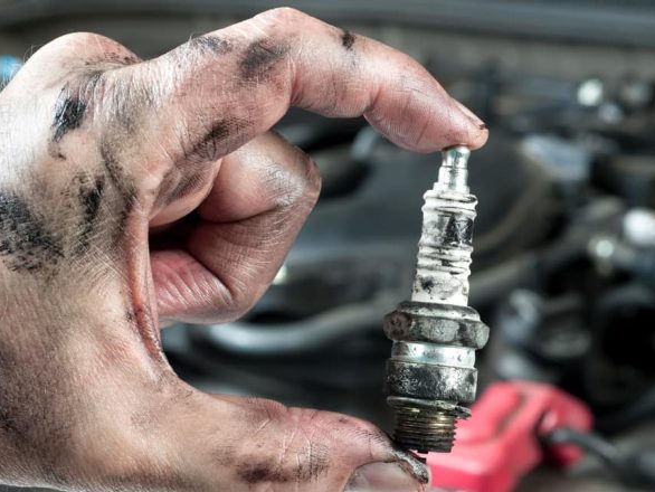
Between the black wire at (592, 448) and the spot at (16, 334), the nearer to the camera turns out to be the spot at (16, 334).
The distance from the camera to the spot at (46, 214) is 0.705 m.
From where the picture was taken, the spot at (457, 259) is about 0.760 m away.
